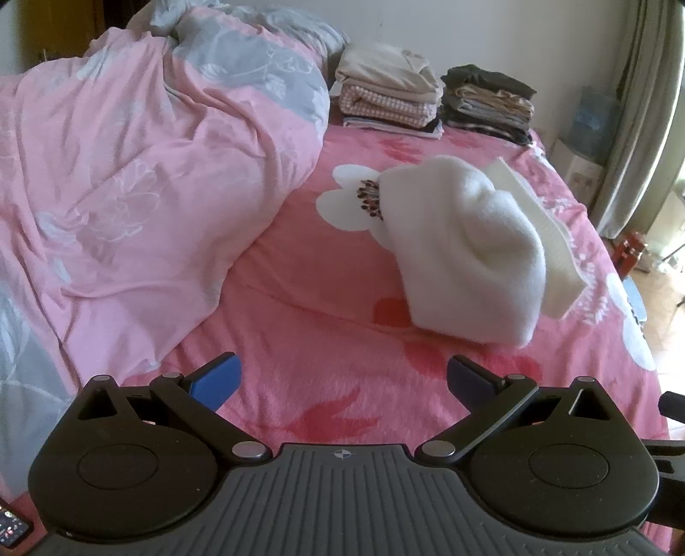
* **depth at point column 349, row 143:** 25.6 in
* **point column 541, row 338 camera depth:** 13.2 in
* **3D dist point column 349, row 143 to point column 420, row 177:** 14.7 in
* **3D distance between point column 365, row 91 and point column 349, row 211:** 14.6 in
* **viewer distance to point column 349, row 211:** 18.9 in
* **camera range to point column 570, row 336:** 13.1 in
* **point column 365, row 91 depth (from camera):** 25.4 in
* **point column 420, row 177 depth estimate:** 13.0 in
